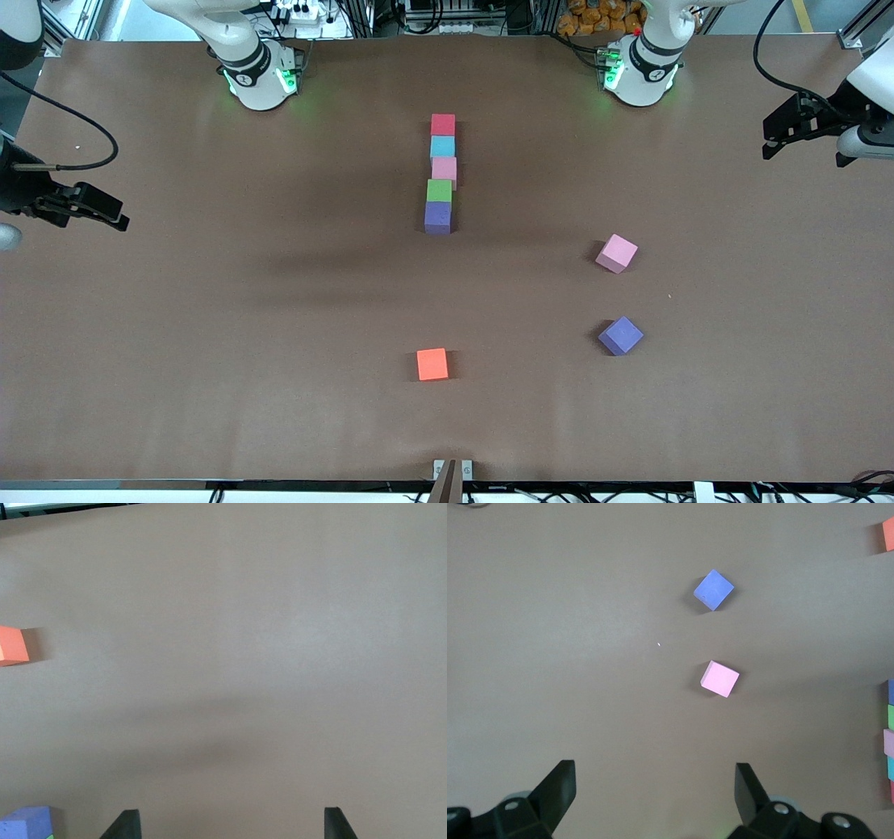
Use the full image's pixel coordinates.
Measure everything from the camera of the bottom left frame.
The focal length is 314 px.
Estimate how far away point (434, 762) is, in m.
0.594
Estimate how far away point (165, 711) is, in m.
0.606
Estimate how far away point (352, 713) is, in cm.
59.1
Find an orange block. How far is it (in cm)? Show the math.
Position in the image: (11, 645)
Edge pixels: (12, 627), (12, 664)
Size in pixels = 664 - 627 = 37 px
True size ≈ 7.0 cm
Depth = focal length × true size / size in pixels = 314 × 7.0 / 37 = 59.4 cm
